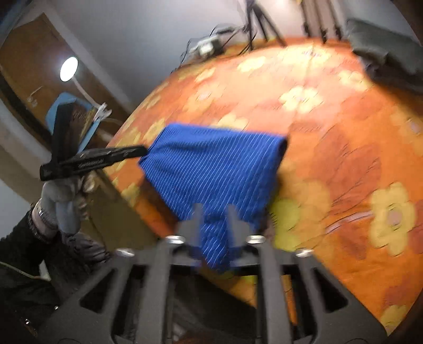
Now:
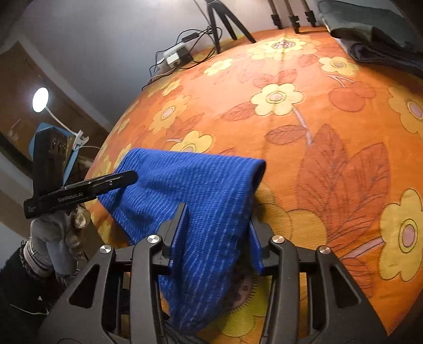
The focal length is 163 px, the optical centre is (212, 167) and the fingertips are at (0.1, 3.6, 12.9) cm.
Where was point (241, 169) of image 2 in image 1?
[268, 144]
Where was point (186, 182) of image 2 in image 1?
[219, 151]
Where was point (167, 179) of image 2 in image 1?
[202, 147]
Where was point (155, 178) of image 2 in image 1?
[191, 146]
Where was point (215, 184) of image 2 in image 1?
[245, 153]
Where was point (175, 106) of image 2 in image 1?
[210, 92]
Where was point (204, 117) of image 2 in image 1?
[238, 105]
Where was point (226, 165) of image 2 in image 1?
[256, 140]
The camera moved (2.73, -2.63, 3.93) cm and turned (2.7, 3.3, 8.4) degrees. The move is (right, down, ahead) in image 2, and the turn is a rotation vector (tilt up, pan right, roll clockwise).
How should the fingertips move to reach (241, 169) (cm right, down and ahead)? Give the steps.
In image 1: (268, 144)
Lens distortion: too large to triangulate
Depth by eye: about 11.3 cm
Right of the camera = (x - centre x) * depth / focal length = (241 - 212) * 11.3 / 163 = 2.0 cm
Down from the camera = (y - centre y) * depth / focal length = (169 - 167) * 11.3 / 163 = 0.1 cm
Offset = (right, down, depth) - fingertips = (2.0, 0.1, 11.3) - (0.1, 3.6, 12.9) = (1.9, -3.5, -1.6) cm
Between the fingers? no
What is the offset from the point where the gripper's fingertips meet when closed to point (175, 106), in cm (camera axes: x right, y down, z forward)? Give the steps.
In image 1: (210, 92)
Lens distortion: too large to triangulate
Depth by eye: about 30.2 cm
Right of the camera: about -7.3 cm
Down from the camera: about -12.0 cm
Offset = (right, down, depth) - fingertips = (-7.3, -12.0, 30.2) - (0.1, 3.6, 12.9) = (-7.4, -15.6, 17.3) cm
Between the fingers? no
